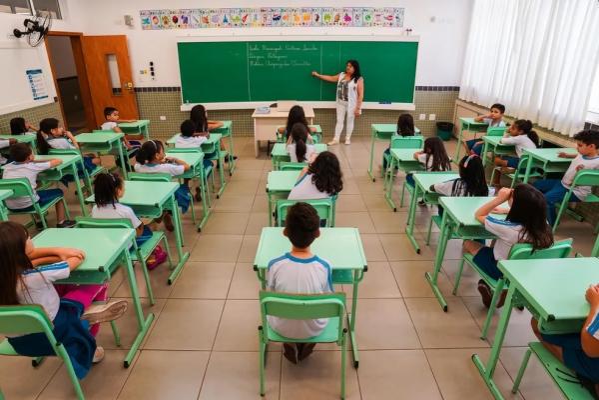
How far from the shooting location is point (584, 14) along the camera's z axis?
4.17m

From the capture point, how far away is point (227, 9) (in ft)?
22.9

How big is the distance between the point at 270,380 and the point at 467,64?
684 cm

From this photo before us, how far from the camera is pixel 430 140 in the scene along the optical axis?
3707 mm

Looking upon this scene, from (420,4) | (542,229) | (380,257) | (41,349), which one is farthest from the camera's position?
(420,4)

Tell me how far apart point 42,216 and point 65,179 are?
911mm

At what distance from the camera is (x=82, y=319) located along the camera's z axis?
2146mm

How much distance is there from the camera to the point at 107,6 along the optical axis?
276 inches

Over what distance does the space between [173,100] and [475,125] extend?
570 centimetres

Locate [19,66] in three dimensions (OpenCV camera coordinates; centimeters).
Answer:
(-422, -201, 563)

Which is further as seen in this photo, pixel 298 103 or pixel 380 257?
pixel 298 103

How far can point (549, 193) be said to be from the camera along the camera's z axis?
375 cm

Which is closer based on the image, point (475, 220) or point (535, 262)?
point (535, 262)

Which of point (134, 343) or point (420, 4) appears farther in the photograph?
point (420, 4)

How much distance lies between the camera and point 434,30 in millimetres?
7098

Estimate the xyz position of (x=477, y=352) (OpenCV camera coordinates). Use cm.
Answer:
(117, 100, 246)

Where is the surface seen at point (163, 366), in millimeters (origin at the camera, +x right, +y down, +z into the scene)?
(-860, 1049, 2361)

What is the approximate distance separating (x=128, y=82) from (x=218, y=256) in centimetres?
546

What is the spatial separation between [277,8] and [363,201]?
440 centimetres

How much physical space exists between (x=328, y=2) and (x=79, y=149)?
498 centimetres

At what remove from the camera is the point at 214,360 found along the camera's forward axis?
240 centimetres

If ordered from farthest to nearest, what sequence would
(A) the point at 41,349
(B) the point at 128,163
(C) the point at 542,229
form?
(B) the point at 128,163, (C) the point at 542,229, (A) the point at 41,349

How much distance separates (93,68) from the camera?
24.0 ft
